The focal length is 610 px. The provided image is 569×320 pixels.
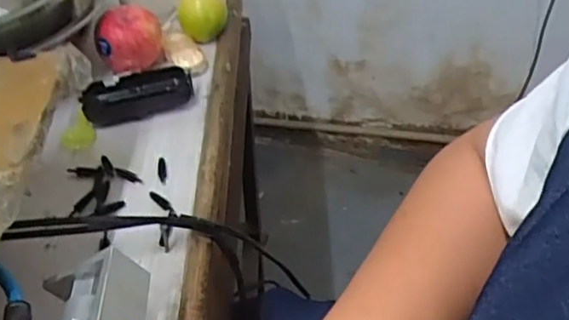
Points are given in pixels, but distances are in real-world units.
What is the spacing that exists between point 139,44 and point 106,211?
0.683ft

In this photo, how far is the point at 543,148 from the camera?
0.296 m

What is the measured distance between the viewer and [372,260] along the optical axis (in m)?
0.364

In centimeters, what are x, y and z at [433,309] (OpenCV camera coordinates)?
(8.1, 8.1, 33.0)

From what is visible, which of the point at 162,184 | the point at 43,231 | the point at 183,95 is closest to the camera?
the point at 43,231

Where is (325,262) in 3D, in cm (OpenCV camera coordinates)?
(9.2, 22.9, 136.4)

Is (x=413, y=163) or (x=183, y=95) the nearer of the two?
(x=183, y=95)

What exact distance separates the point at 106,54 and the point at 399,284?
43.9cm

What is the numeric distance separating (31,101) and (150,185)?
14.1 cm

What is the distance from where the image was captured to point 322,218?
4.812 feet

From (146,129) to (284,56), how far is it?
852 millimetres

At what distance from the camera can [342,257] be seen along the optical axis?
4.509 feet

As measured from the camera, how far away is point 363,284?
1.156 feet

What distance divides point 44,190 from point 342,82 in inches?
38.46

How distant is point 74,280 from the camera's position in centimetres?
38.0

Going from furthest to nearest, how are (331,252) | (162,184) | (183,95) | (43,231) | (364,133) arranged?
(364,133) → (331,252) → (183,95) → (162,184) → (43,231)

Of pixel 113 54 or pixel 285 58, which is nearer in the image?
pixel 113 54

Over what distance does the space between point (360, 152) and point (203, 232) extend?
3.648 ft

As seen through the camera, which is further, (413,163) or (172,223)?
(413,163)

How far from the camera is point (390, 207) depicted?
1.440 m

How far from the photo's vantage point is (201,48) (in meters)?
0.684

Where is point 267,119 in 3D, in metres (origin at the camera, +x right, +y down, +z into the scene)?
(-0.045, -0.104, 1.570)

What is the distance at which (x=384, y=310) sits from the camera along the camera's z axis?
13.04 inches
